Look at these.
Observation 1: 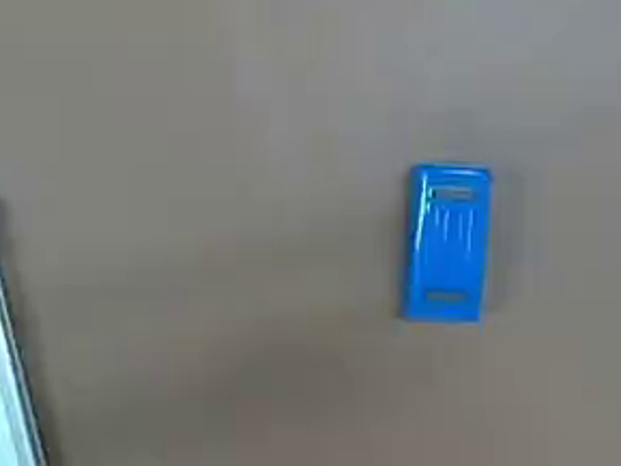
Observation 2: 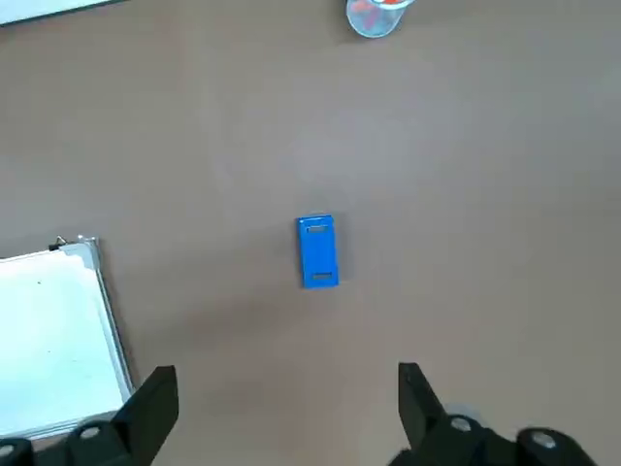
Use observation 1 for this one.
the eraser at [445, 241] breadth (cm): 5.6
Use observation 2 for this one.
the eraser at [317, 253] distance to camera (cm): 55.5
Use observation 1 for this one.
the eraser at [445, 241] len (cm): 10.8
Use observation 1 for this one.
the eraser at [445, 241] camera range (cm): 56.8
